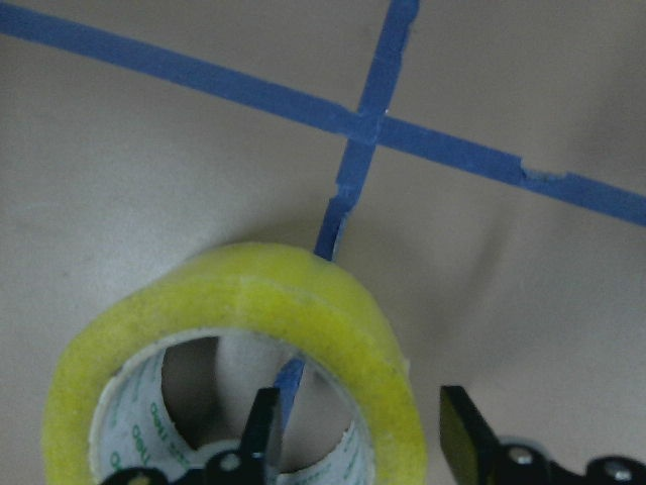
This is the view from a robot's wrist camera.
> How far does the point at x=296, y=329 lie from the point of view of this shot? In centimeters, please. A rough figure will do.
12 centimeters
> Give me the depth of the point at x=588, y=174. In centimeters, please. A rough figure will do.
16 centimeters
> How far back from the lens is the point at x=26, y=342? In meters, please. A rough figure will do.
0.18 meters
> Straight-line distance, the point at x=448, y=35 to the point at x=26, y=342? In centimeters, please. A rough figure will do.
19 centimeters
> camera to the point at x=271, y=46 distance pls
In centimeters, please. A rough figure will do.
16 centimeters
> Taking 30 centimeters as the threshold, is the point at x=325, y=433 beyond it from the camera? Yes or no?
no
